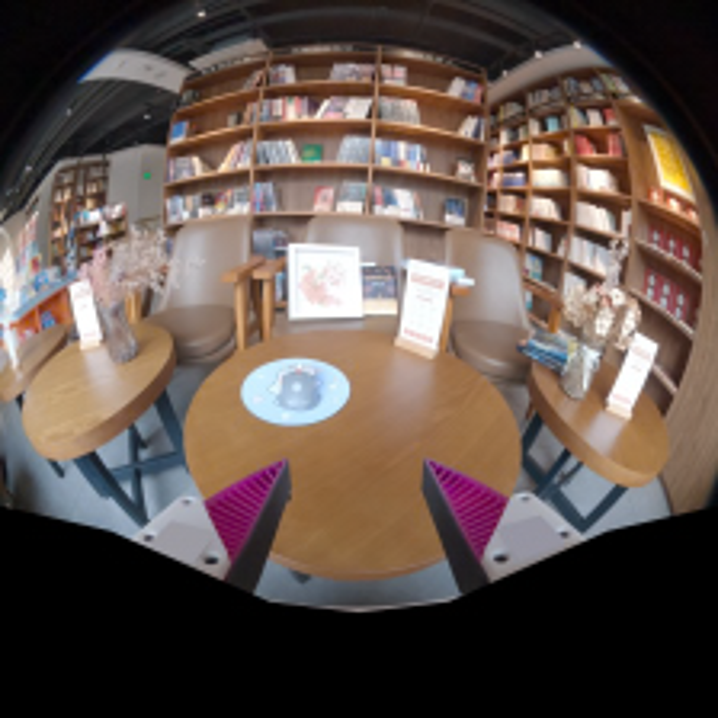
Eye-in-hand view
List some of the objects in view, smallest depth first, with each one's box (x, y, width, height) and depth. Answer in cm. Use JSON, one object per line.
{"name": "round wooden side table", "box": [186, 330, 333, 250], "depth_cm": 30.6}
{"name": "round blue mouse pad", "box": [240, 359, 109, 67], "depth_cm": 44.9}
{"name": "gray computer mouse", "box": [276, 369, 45, 41], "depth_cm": 45.1}
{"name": "glass vase", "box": [561, 337, 45, 64], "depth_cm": 51.1}
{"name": "white sign with wooden base", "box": [394, 260, 58, 99], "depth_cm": 60.0}
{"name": "white framed picture", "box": [288, 244, 74, 77], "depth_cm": 104.9}
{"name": "brown leather chair", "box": [446, 228, 86, 153], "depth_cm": 113.4}
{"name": "dark book", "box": [362, 266, 35, 48], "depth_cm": 114.2}
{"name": "brown leather chair", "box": [147, 215, 116, 147], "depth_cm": 116.4}
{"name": "brown leather chair", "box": [272, 215, 132, 122], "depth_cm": 116.9}

